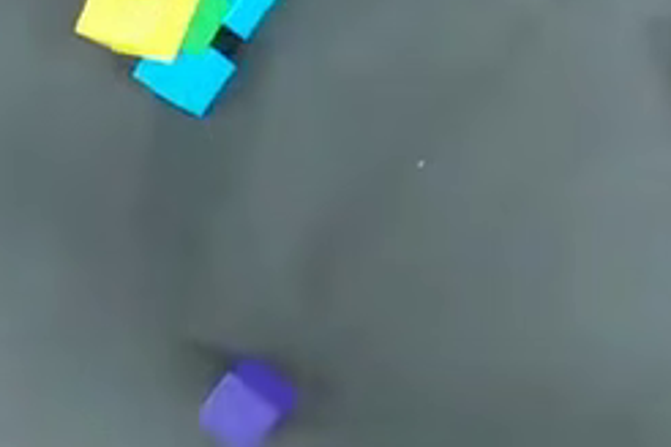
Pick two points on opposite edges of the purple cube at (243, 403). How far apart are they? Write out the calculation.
Real size ≈ 3.4 cm
Edges: (217, 380), (274, 430)
Size in pixels = √((274 - 217)² + (430 - 380)²) = 76 px
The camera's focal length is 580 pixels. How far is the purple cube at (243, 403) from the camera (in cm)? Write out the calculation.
Depth = focal length × real size / size in pixels = 580 × 3.4 / 76 = 25.9 cm
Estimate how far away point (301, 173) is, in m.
0.261
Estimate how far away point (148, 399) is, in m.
0.294
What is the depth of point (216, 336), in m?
0.280
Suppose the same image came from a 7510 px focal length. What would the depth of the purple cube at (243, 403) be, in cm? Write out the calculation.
Depth = focal length × real size / size in pixels = 7510 × 3.4 / 76 = 336.0 cm
